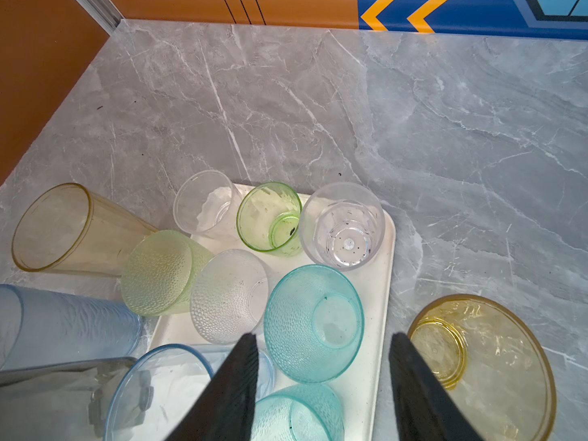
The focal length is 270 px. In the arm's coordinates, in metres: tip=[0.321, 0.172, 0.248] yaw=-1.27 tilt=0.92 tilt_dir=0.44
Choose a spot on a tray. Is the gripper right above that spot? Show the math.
Tray: pixel (354, 385)
Spot straight below the gripper: (355, 336)
Offset right in the picture ≈ -0.014 m
Offset up in the picture ≈ -0.045 m
Picture right, in the arm's axes = (cos(yaw), sin(yaw)) = (cos(-1.27), sin(-1.27)) = (0.296, -0.955)
Picture up, in the arm's axes = (-sin(yaw), cos(yaw)) = (0.955, 0.296)
Move = offset right × picture right + offset up × picture up = -0.014 × (0.296, -0.955) + (-0.045) × (0.955, 0.296) = (-0.047, 0.000) m
New position = tip + move = (0.321, 0.172) + (-0.047, 0.000) = (0.274, 0.172) m
Length of the move = √((-0.047)² + 0.000²) = 0.047 m
Lined up (within 0.02 m)? 0.047 ≥ 0.02, so no
